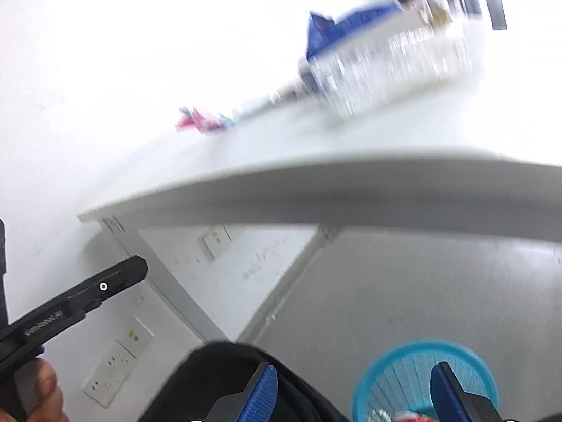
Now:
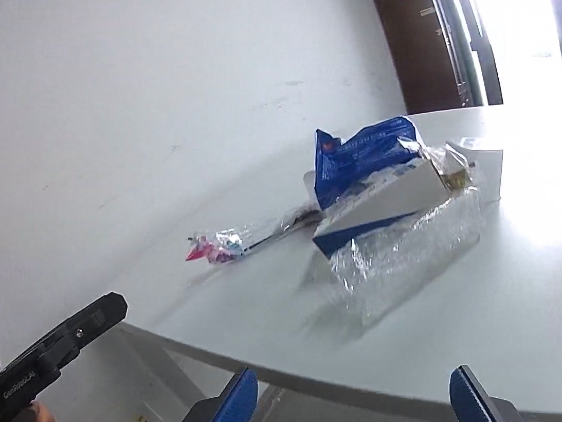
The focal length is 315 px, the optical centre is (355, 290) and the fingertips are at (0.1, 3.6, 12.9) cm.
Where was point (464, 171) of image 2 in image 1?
[445, 12]
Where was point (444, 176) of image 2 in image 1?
[426, 17]
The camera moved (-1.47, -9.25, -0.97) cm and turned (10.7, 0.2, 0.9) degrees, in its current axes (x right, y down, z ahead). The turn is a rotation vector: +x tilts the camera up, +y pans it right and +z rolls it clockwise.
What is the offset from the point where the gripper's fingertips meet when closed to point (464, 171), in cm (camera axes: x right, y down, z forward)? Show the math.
Match in image 1: (445, 12)
Lens distortion: too large to triangulate
Depth by eye ≈ 23.4 cm
Right of the camera ≈ 8.9 cm
Down from the camera ≈ -9.7 cm
Offset = (right, down, depth) - fingertips = (8.9, -9.7, 23.4) - (0.1, 3.6, 12.9) = (8.8, -13.3, 10.5) cm
If I closed now, would that point be between the fingertips? no
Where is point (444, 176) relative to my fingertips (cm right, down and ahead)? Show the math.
Match in image 1: (426, 17)
Lens distortion: too large to triangulate
Depth by eye ≈ 24.0 cm
Right of the camera ≈ 7.4 cm
Down from the camera ≈ -9.4 cm
Offset = (right, down, depth) - fingertips = (7.4, -9.4, 24.0) - (0.1, 3.6, 12.9) = (7.3, -13.0, 11.1) cm
If I closed now, would that point be between the fingertips? no
